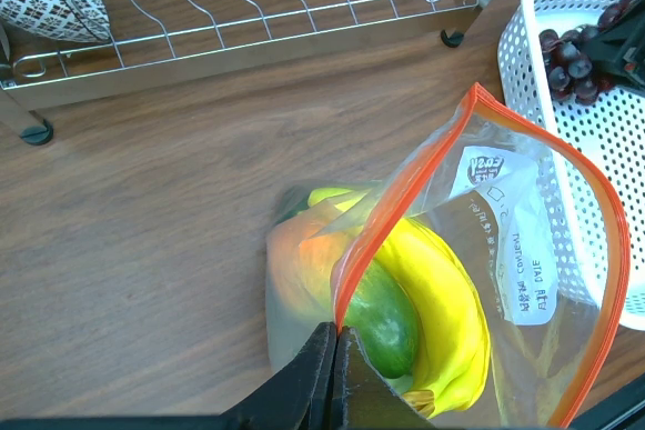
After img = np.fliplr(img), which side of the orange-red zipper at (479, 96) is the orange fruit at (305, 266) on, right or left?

right

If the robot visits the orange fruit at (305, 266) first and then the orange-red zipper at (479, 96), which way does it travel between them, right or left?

right

